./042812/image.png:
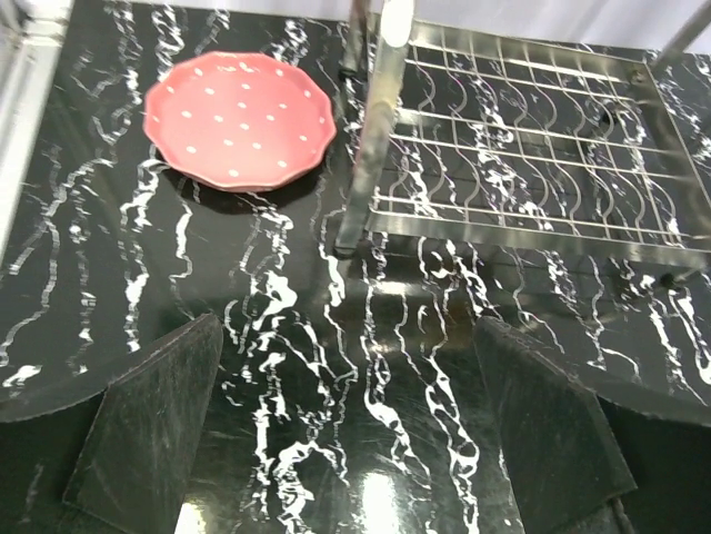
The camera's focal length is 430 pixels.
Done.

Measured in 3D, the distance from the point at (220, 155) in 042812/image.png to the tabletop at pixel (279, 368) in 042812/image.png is 9.1 inches.
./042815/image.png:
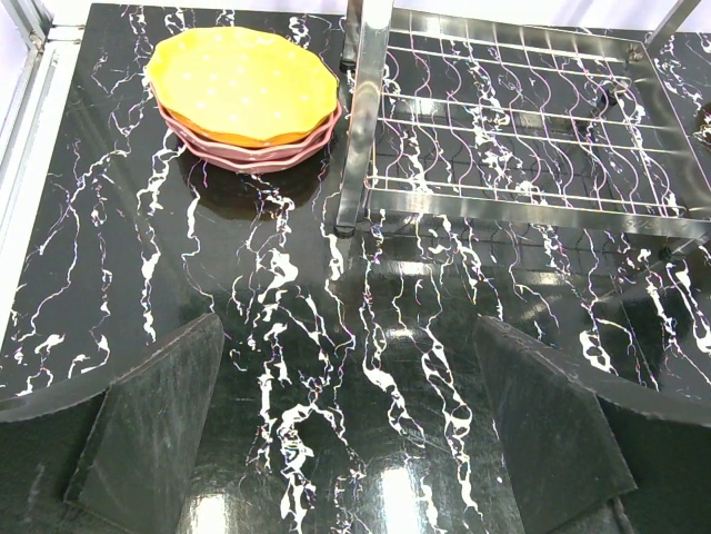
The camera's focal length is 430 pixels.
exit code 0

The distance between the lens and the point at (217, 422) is 14.0 inches.
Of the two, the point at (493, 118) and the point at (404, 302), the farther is the point at (493, 118).
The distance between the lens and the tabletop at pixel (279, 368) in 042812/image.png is 14.5 inches.
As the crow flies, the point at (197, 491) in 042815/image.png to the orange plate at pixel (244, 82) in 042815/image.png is 15.8 inches.
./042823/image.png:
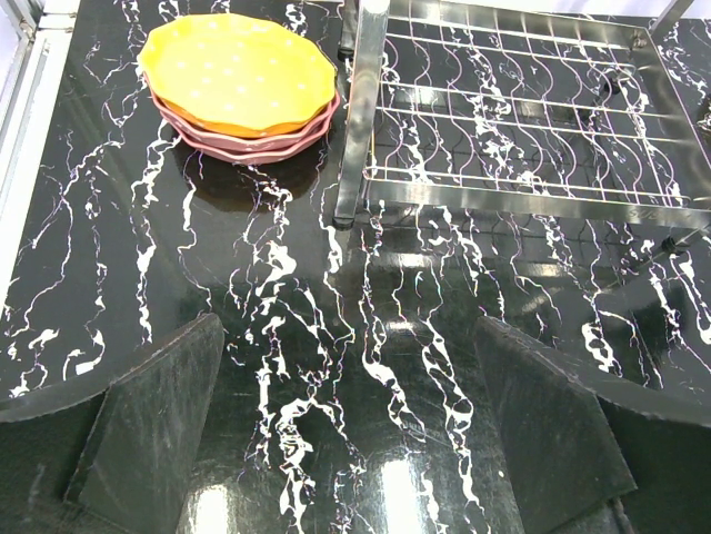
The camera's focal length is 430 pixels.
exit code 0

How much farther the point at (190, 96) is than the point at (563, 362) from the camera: 12.7 inches.
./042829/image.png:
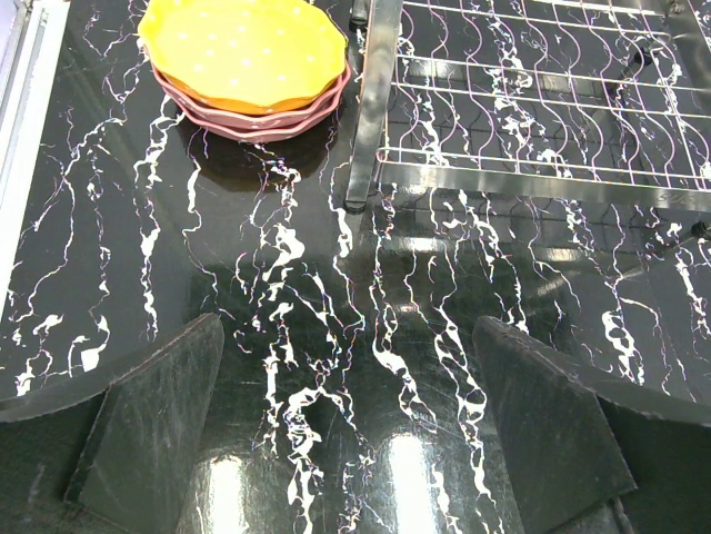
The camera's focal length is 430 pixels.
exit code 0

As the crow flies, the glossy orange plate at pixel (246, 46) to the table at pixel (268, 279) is 9.5 inches.
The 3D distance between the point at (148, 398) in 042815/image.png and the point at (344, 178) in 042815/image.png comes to 12.2 inches.
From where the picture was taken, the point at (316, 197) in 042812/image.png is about 18.0 inches away.
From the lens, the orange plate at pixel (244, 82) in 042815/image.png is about 18.6 inches away.
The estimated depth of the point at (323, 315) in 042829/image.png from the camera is 15.0 inches.
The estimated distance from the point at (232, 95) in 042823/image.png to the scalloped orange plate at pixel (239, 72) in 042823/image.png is 1.6 inches.
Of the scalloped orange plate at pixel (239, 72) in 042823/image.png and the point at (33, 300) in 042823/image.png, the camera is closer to the point at (33, 300) in 042823/image.png.
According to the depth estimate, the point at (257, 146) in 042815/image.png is 16.8 inches from the camera.
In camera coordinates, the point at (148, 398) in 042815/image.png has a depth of 3.7 inches.
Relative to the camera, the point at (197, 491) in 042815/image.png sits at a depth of 13.0 inches.
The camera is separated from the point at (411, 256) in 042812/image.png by 17.5 inches.
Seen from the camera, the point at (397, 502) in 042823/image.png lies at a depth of 13.3 inches.
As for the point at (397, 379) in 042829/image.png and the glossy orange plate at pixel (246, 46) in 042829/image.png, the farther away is the glossy orange plate at pixel (246, 46) in 042829/image.png.
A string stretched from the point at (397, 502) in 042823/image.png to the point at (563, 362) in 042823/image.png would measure 11.3 inches.
